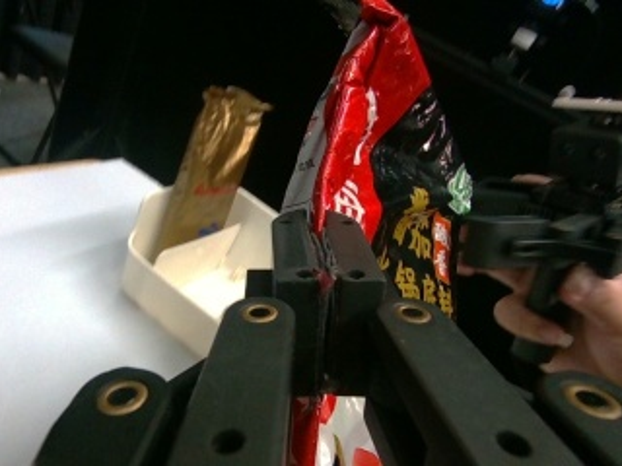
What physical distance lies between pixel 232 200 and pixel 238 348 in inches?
14.12

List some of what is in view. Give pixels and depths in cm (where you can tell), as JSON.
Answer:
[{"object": "tray", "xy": [152, 282], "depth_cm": 33.2}, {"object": "bag", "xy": [385, 166]}]

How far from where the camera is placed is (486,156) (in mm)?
905

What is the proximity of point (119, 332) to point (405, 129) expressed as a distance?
27.4cm

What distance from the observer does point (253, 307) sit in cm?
7.4

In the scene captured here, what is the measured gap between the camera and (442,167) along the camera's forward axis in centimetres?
17.8

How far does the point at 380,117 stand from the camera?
0.503ft

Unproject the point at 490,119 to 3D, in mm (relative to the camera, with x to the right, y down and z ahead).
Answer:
(361, -230, 887)

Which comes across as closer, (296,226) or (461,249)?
(296,226)

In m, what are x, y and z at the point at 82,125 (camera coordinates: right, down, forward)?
(-0.710, -0.336, 1.248)

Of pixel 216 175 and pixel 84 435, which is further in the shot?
pixel 216 175

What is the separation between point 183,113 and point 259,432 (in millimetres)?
1150

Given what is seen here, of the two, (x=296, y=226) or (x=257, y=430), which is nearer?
(x=257, y=430)

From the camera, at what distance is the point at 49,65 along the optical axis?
140.7 cm

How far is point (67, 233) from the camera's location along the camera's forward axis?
0.39 m

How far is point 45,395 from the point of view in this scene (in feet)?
0.83

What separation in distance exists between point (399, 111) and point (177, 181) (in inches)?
9.91

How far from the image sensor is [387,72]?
0.479 feet
